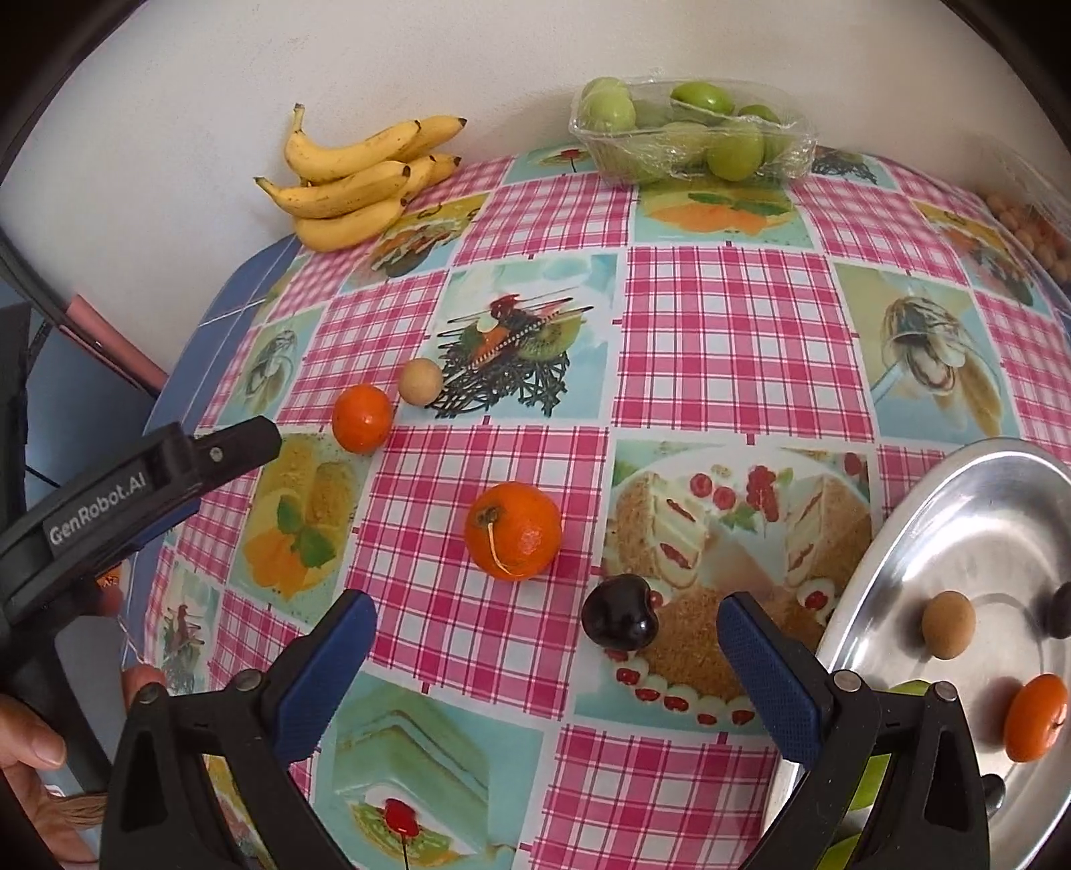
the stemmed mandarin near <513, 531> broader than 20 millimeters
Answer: yep
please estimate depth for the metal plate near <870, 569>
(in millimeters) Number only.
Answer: 96
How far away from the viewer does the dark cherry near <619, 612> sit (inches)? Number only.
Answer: 5.1
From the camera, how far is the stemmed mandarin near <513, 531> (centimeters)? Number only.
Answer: 14.1
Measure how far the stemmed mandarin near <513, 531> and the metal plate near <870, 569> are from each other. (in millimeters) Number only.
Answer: 122
